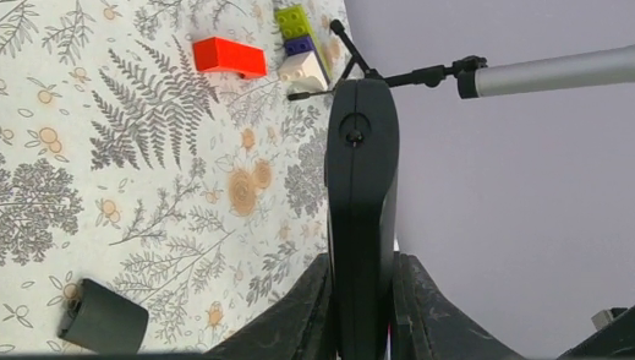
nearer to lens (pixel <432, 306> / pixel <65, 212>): pixel <432, 306>
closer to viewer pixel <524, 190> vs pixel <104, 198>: pixel <104, 198>
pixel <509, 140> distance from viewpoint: 773 mm
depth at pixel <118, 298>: 360 mm
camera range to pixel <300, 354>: 77 mm
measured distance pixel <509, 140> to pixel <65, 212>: 625 mm
